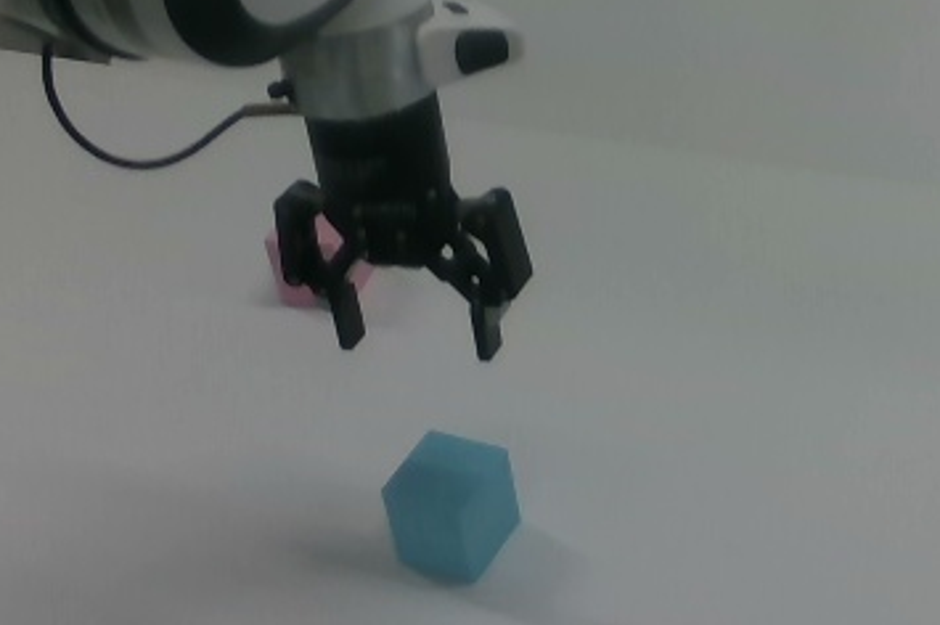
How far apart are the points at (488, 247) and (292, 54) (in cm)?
15.2
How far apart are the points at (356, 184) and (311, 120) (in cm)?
4.5
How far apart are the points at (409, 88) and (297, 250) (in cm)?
14.7
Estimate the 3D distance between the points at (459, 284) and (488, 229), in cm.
4.5
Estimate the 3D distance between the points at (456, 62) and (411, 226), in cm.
10.1
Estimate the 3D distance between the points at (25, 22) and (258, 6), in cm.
14.2
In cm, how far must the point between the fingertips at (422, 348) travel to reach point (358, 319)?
4.6
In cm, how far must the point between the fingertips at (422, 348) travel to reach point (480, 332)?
5.3
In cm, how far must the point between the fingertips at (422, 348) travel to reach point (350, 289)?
5.6
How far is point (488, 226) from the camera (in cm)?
88.8
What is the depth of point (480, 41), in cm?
87.0
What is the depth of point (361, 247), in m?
0.92
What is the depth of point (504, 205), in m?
0.90
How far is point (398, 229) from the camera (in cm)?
90.1
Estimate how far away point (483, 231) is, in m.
0.89
